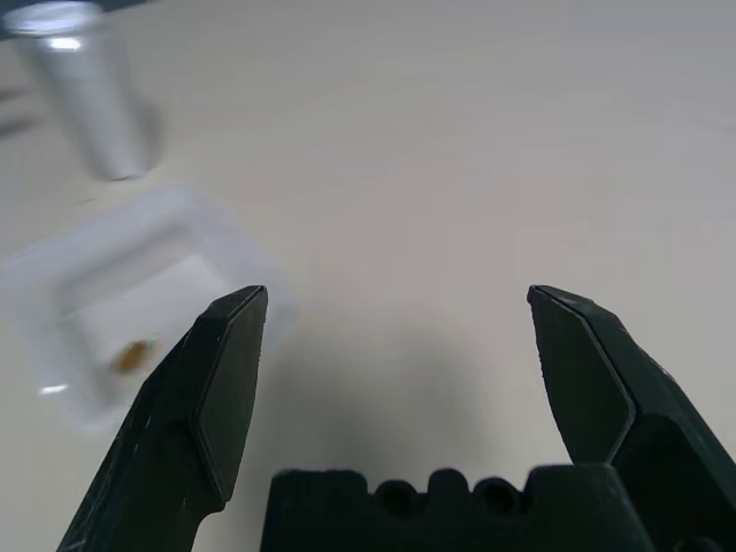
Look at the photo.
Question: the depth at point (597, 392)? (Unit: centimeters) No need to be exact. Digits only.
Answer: 9

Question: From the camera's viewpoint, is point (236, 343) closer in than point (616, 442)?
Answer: No.

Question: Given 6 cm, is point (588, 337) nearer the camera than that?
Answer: No.

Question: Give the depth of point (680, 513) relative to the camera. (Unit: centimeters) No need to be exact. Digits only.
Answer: 7

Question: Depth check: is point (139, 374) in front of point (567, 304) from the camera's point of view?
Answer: No.

